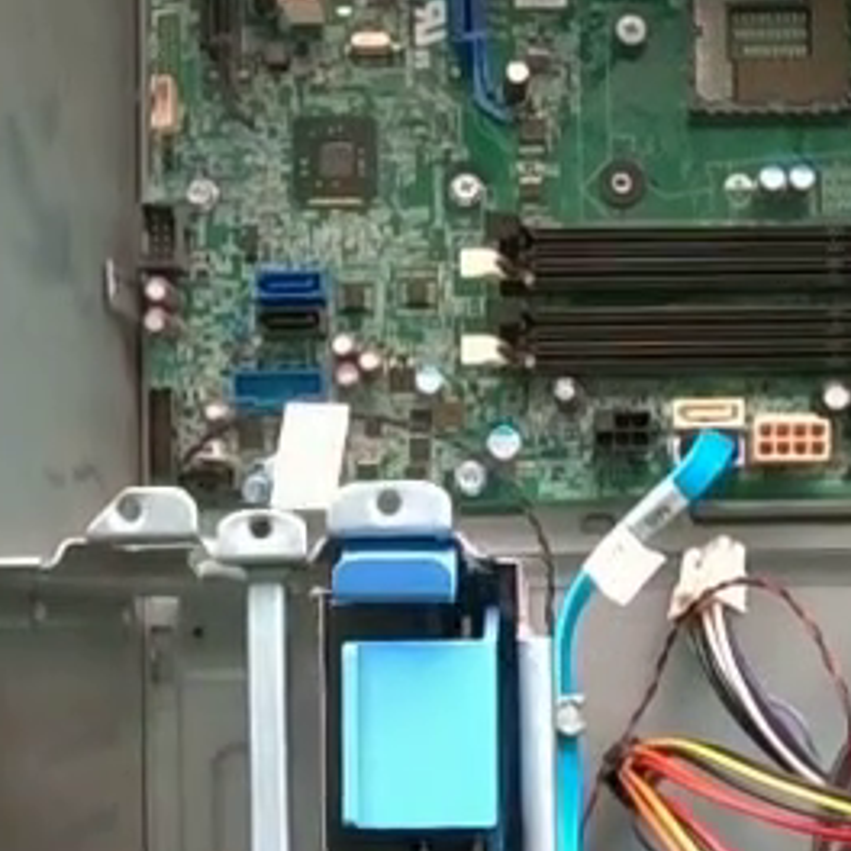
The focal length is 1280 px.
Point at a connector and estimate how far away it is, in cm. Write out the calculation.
Location: (781, 436)
Opposite edges: (752, 440), (833, 440)
Apparent span = 833 - 752 = 81 px
Physical span ≈ 2.0 cm
Depth = focal length × physical span / apparent span = 1280 × 2.0 / 81 = 31.6 cm
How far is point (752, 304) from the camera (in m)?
0.316
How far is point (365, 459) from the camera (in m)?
0.316
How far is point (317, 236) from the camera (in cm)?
31.8
